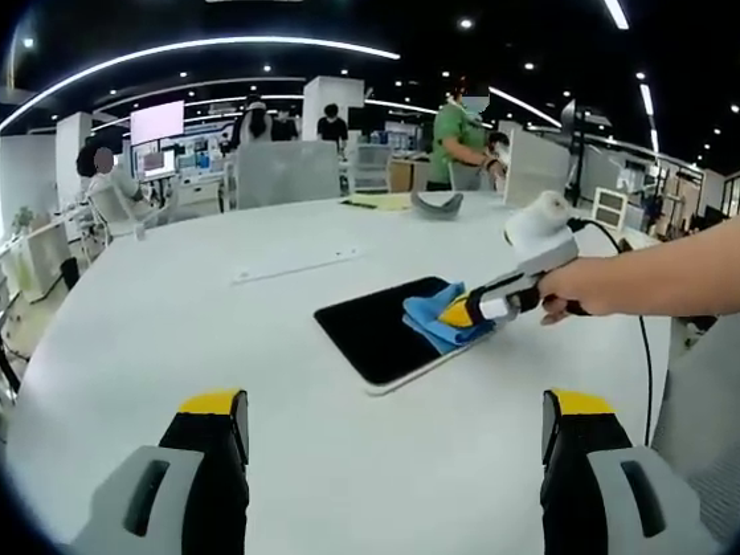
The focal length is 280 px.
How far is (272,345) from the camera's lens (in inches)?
12.54

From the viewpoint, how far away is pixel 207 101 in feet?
15.572

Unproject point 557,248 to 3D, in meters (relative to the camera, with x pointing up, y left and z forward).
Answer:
(0.027, -0.179, 0.224)

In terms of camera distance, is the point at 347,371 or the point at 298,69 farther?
the point at 298,69

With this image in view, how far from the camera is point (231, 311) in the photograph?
0.375 m

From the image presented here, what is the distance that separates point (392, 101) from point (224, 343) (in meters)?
6.424

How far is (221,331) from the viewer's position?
331 millimetres

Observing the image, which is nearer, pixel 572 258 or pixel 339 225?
pixel 572 258

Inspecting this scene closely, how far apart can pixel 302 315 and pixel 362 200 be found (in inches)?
28.75

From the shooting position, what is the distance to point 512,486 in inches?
6.11

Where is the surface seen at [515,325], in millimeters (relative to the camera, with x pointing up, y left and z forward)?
(-70, -207, 360)

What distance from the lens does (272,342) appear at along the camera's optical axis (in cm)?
32.2

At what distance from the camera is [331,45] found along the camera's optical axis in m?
3.518

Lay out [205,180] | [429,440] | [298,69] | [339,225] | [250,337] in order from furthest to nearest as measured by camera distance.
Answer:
[298,69]
[205,180]
[339,225]
[250,337]
[429,440]

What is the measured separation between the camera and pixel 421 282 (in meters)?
0.461

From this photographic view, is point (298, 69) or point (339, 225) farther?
point (298, 69)

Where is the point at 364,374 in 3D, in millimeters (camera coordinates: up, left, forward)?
(-99, 6, 277)

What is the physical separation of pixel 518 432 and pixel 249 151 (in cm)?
120.2

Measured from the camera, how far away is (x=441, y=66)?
165.65 inches

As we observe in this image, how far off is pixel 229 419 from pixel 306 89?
264.05 inches

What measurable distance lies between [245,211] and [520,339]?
95.3cm

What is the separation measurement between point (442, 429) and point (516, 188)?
1170 mm

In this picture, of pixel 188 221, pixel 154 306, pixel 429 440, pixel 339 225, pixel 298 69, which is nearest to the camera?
pixel 429 440
